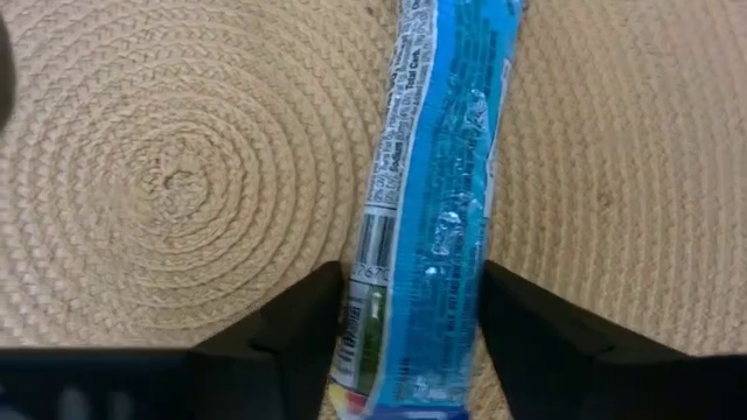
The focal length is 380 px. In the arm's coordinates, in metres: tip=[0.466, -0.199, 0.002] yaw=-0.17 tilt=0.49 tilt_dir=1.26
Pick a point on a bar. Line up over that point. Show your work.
Bar: at (449, 140)
Going straight down, the gripper lands at: (411, 279)
Gap right in the image ≈ 0.006 m
Gap up in the image ≈ 0.034 m
Image right, in the arm's axes = (cos(yaw), sin(yaw)) = (cos(-0.17), sin(-0.17)) = (0.986, -0.169)
Image up, in the arm's axes = (-sin(yaw), cos(yaw)) = (0.169, 0.986)
Move = gap right × image right + gap up × image up = 0.006 × (0.986, -0.169) + 0.034 × (0.169, 0.986) = (0.012, 0.033) m
New position = tip + move = (0.466, -0.199) + (0.012, 0.033) = (0.478, -0.166) m
Length of the move = √(0.012² + 0.033²) = 0.035 m
Lined up already (within 0.02 m)? 0.035 ≥ 0.02, so no
